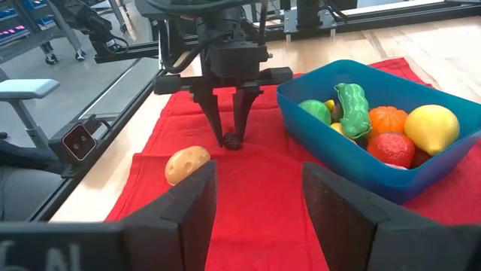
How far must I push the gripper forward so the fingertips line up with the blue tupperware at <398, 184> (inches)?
about 3.2 inches
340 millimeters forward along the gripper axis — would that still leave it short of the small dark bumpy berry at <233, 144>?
no
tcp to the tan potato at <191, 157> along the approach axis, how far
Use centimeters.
about 16.6 centimeters
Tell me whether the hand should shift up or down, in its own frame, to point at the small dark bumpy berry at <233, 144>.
down
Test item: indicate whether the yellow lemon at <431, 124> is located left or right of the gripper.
right
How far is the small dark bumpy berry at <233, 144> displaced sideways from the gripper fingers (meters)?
0.019 meters to the left
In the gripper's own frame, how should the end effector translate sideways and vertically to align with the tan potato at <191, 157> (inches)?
2.7 inches to the left, then 2.8 inches down
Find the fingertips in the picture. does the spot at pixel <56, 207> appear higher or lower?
lower
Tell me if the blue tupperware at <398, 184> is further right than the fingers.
yes
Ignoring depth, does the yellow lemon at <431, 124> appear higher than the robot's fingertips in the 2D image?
yes
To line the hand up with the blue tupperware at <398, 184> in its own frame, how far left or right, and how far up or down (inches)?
4.9 inches to the right, then 2.2 inches down
